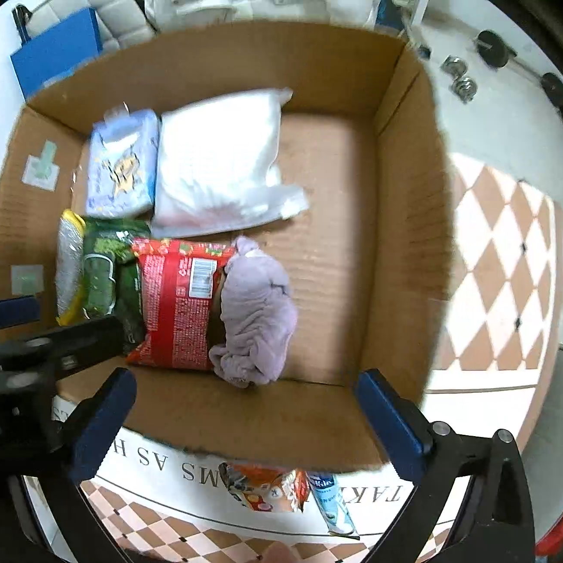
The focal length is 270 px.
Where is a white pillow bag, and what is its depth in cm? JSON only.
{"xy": [218, 160], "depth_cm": 15.5}
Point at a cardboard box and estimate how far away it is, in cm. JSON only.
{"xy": [399, 225], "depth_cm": 14.2}
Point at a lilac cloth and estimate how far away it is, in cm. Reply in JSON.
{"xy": [257, 312], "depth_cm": 16.7}
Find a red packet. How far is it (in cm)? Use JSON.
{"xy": [179, 308], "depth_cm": 18.8}
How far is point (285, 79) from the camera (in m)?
0.150
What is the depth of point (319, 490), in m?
0.199
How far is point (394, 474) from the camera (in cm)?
19.7
